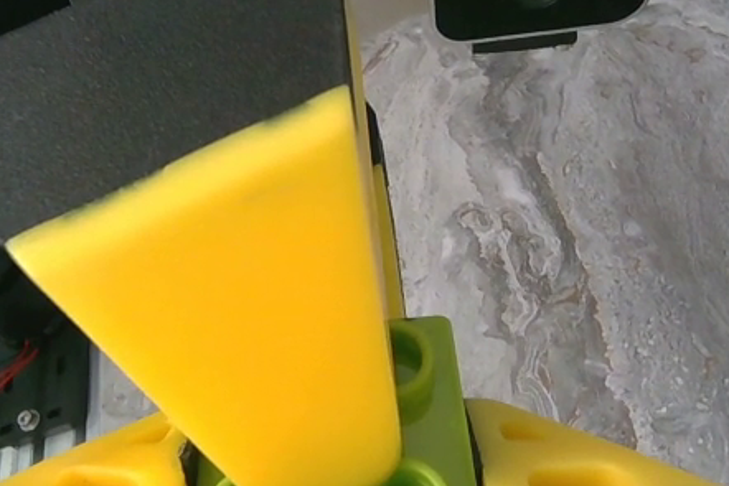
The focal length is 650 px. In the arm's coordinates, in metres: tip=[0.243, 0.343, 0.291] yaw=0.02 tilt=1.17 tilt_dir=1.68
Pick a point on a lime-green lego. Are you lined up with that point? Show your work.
Lime-green lego: at (437, 448)
Going straight down, the gripper lands at: (339, 436)
Offset right in the image ≈ 0.016 m
Offset up in the image ≈ -0.009 m
Image right, in the arm's axes = (cos(yaw), sin(yaw)) = (cos(0.02), sin(0.02)) = (1.000, 0.020)
Image up, in the arm's axes = (-sin(yaw), cos(yaw)) = (-0.020, 1.000)
Move = offset right × image right + offset up × image up = 0.016 × (1.000, 0.020) + (-0.009) × (-0.020, 1.000) = (0.016, -0.009) m
Goal = tip + move = (0.243, 0.343) + (0.016, -0.009) = (0.259, 0.334) m
Length of the move = √(0.016² + (-0.009)²) = 0.018 m
Lined up (within 0.02 m)? 0.018 < 0.02, so yes
